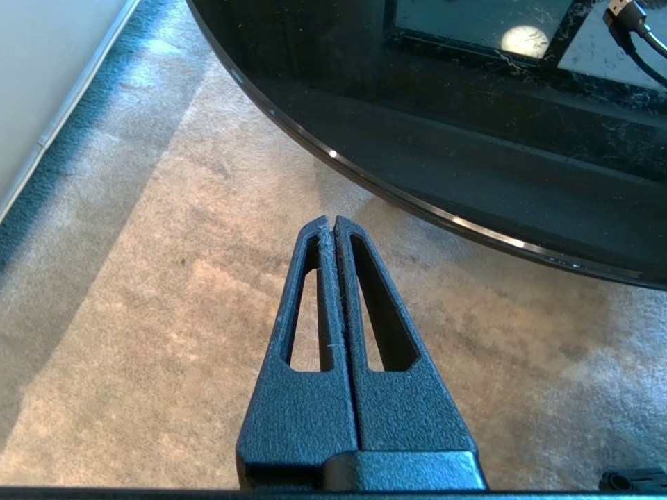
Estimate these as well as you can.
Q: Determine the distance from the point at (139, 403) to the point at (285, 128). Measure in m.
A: 0.541 metres
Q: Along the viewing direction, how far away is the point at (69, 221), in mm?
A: 785 millimetres
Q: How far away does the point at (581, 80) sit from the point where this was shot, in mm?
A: 323 millimetres
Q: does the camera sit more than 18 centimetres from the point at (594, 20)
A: Yes
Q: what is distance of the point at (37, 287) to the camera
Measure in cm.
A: 73.6 centimetres
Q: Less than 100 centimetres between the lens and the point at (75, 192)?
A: Yes
